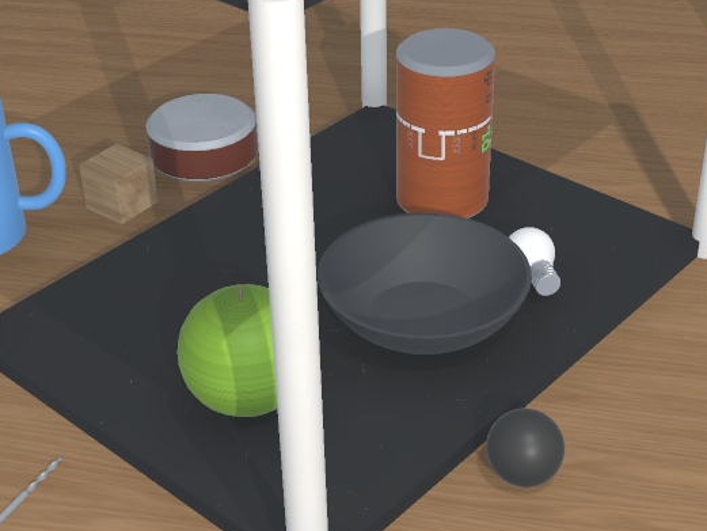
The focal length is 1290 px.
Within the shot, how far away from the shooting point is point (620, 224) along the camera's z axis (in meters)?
0.903

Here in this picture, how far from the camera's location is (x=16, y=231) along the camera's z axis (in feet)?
3.013

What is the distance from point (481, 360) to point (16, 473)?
0.281m

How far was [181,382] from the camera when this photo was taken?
776mm

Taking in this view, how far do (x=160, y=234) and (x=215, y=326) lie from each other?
21.0 cm

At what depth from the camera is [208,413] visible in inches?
29.64

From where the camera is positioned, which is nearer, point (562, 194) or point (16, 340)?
point (16, 340)

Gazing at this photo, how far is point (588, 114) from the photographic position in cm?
105.7

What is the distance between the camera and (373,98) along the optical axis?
1044 millimetres

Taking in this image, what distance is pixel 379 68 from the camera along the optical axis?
3.377ft

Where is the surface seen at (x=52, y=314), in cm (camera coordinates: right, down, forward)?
(-19.5, 3.2, 83.3)

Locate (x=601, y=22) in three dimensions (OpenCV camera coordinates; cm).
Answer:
(23.0, -22.5, 119.7)

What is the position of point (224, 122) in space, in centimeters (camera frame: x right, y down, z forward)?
(-9.9, -10.9, 98.7)

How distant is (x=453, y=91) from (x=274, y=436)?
26.1 centimetres

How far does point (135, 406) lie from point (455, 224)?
240 mm

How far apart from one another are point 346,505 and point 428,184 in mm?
275

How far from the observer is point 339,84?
1.108 m

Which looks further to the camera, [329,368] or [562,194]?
[562,194]

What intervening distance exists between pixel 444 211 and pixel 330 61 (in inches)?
11.67

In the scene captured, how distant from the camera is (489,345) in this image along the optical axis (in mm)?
798
